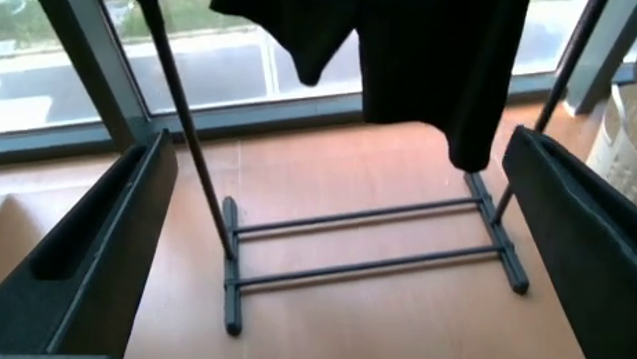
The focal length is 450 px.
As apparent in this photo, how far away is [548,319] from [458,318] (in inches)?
8.27

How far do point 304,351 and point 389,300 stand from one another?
24.8 cm

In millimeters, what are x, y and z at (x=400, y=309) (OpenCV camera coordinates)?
(203, 325, 1135)

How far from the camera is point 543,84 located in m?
1.54

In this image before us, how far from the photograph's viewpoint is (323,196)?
4.476 feet

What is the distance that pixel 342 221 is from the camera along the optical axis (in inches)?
51.35

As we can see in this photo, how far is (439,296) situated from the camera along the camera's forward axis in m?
1.15

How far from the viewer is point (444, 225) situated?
4.187 ft

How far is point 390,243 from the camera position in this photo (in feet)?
4.11

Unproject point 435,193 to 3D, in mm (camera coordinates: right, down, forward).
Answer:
(346, 42, 1352)

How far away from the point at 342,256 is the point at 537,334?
0.50m

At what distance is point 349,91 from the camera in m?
1.57

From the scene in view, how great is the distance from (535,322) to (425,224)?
14.31 inches

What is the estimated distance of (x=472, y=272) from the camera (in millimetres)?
1184

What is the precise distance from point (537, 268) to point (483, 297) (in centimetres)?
17.9

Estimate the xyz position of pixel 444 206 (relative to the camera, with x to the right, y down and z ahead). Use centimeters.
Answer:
(36.0, 7.6, 130.1)

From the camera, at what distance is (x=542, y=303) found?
1120 millimetres

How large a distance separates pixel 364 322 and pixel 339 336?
0.07 meters
